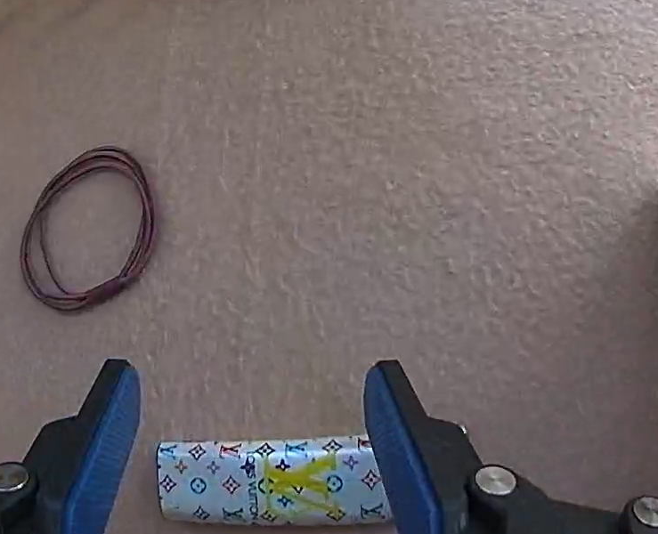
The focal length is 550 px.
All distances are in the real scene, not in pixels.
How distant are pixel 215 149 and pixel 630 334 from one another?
0.13 meters

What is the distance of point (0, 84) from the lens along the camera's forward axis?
0.18 metres

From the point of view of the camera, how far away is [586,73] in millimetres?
144

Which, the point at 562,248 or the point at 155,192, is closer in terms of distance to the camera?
the point at 562,248

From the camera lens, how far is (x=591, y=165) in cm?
14.0

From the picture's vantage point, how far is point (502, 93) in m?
0.15

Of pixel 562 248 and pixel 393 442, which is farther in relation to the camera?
pixel 562 248

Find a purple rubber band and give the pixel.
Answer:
(89,231)

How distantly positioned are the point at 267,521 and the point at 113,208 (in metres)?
0.10

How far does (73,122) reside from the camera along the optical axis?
171 millimetres

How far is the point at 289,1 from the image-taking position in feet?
0.54

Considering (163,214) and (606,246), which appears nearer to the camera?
(606,246)

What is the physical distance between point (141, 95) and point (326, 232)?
7.9 cm

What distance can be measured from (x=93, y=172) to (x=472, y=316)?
0.12 metres

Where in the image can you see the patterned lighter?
(270, 483)

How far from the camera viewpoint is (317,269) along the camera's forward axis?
0.483ft

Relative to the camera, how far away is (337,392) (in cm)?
14.1

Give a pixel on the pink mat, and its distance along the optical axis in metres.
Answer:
(426,114), 0.150 metres

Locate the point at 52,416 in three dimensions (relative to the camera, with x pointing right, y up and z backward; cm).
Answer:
(-8.5, -4.9, -15.2)

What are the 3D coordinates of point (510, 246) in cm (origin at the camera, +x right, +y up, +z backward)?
(4.8, 0.5, -14.0)
